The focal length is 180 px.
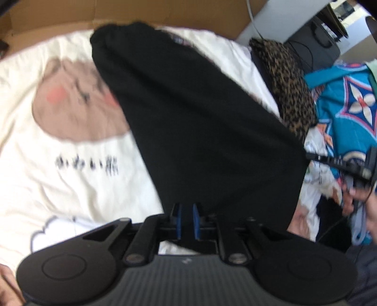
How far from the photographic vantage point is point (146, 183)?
227 millimetres

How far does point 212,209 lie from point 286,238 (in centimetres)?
17.6

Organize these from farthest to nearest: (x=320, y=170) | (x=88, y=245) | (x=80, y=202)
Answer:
1. (x=320, y=170)
2. (x=80, y=202)
3. (x=88, y=245)

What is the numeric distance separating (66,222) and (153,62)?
0.870 feet

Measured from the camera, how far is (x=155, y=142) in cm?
23.6

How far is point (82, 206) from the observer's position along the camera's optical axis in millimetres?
190

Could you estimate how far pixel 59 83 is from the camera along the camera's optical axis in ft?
0.697

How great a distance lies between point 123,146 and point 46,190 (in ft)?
0.433

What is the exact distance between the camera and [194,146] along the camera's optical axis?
0.246 m

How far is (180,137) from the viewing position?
242 millimetres

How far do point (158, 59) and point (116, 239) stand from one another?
265mm

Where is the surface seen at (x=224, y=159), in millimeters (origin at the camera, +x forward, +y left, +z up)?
(257, -51, 5)

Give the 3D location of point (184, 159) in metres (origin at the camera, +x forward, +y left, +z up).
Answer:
(0.242, 0.008, 0.004)

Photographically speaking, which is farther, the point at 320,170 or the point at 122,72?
the point at 320,170

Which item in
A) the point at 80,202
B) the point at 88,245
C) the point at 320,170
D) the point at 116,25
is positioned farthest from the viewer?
the point at 320,170

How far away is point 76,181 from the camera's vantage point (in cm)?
19.3

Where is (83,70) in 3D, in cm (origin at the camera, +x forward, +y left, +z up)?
(23.3, 19.0, 16.6)

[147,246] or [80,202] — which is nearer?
[147,246]

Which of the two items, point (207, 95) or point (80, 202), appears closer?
point (80, 202)

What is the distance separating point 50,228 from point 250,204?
0.998 ft

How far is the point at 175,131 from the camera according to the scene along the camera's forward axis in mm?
241

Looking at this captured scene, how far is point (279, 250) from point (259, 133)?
251 millimetres

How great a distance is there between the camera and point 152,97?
9.17 inches
